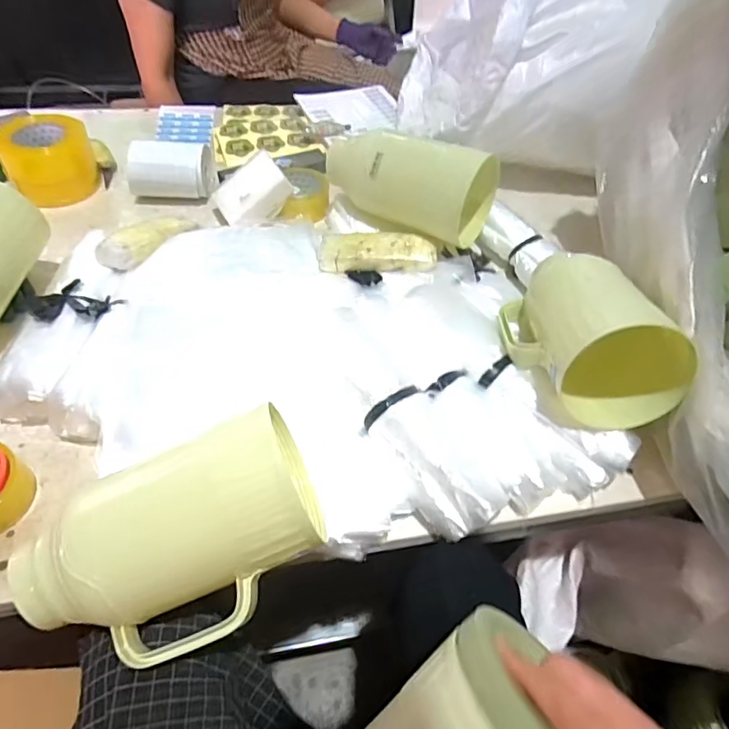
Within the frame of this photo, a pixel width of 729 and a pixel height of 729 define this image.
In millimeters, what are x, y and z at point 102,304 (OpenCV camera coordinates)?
(-342, -79, 676)

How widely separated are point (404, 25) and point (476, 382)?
2058mm

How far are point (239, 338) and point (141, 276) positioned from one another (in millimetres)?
190

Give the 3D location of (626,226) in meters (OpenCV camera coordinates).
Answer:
(0.346, -0.182, 0.684)

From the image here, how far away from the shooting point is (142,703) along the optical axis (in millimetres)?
422

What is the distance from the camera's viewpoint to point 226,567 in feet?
1.418

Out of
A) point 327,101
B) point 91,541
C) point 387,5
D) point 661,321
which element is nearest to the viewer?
point 91,541

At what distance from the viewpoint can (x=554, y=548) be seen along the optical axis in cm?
76.7

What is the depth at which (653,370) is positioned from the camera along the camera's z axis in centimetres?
56.9

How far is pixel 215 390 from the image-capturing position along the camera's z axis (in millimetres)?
603

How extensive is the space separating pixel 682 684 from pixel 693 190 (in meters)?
0.759

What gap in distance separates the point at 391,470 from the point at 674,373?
12.58 inches

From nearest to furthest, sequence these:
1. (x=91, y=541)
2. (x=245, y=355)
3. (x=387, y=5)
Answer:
1. (x=91, y=541)
2. (x=245, y=355)
3. (x=387, y=5)

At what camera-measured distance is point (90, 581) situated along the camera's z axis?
0.413 metres

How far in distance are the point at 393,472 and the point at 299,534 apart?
17.5cm

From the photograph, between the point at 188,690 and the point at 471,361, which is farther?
the point at 471,361

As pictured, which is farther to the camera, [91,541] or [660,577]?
[660,577]

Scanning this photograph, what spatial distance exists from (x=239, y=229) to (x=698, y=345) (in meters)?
0.636

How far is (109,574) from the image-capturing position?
1.368ft

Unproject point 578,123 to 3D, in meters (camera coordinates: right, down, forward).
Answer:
(0.350, -0.394, 0.848)

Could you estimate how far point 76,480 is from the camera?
22.64 inches

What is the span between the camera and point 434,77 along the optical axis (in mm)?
1134

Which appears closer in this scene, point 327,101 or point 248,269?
point 248,269
